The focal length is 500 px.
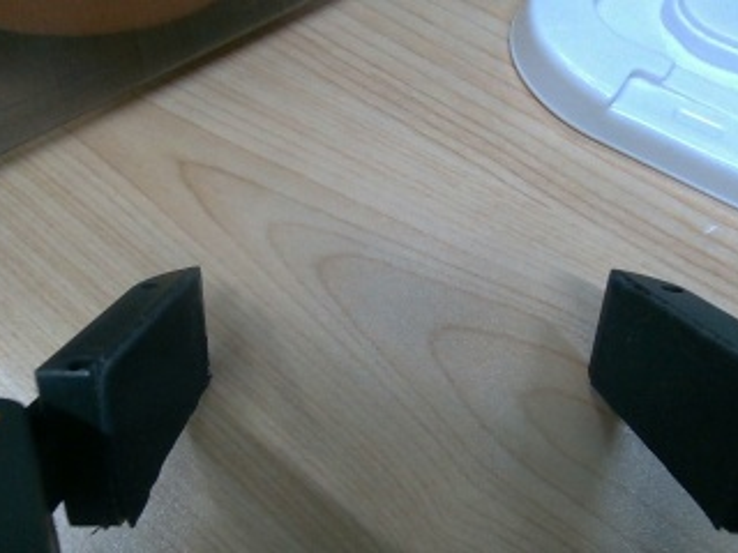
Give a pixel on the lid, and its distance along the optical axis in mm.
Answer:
(693, 93), 126 mm

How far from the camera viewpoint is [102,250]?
0.113 m

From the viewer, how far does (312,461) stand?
93 millimetres

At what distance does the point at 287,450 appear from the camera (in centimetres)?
9.4

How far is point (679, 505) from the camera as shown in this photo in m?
0.091

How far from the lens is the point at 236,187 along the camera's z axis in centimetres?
12.2

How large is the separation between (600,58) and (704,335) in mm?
89

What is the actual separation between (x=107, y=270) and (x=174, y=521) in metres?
0.056

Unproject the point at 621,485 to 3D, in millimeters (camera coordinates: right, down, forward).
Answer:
(46, 38, 93)

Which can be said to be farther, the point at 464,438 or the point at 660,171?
the point at 660,171

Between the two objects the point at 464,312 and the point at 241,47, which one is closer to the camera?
the point at 464,312

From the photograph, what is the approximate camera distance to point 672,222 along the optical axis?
12.1 centimetres

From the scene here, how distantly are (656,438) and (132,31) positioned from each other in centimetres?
15.8

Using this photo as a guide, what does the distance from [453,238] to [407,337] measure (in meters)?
0.027

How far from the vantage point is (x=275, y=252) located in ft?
0.373

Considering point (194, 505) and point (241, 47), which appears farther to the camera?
point (241, 47)

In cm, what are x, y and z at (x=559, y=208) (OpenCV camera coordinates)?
(4.5, -1.6, 12.2)

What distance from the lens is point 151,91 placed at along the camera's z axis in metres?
0.138

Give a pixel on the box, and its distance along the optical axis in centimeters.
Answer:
(35, 104), 13.0 centimeters
